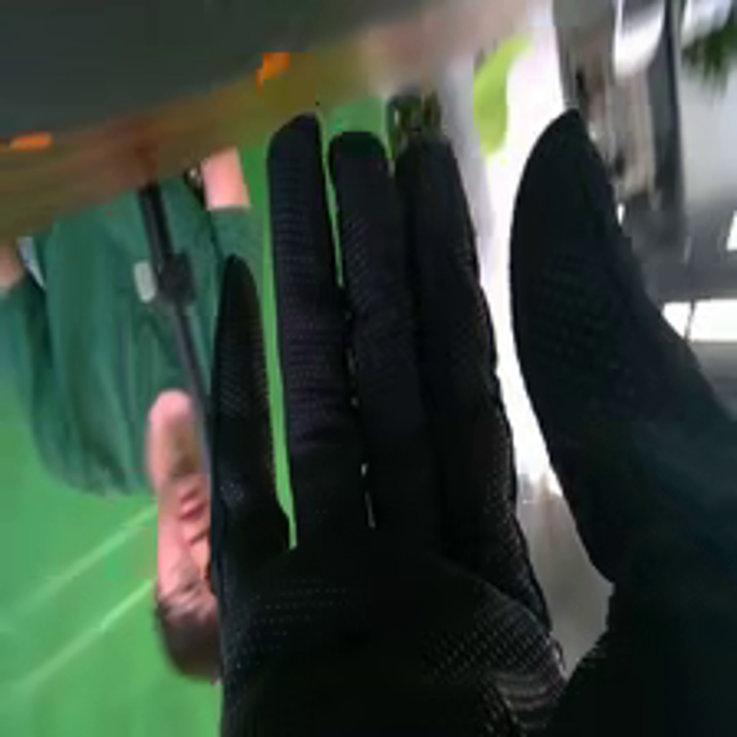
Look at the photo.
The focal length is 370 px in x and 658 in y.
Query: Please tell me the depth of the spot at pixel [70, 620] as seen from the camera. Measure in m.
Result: It's 1.044 meters away.
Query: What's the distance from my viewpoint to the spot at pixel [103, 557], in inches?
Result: Depth: 42.7 inches.
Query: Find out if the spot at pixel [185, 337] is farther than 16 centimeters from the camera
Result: yes
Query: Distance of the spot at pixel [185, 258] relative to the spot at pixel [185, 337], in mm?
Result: I get 46 millimeters.
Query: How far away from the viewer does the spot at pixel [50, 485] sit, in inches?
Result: Its depth is about 40.3 inches.
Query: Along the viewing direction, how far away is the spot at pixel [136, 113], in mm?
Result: I'd say 253 millimeters.
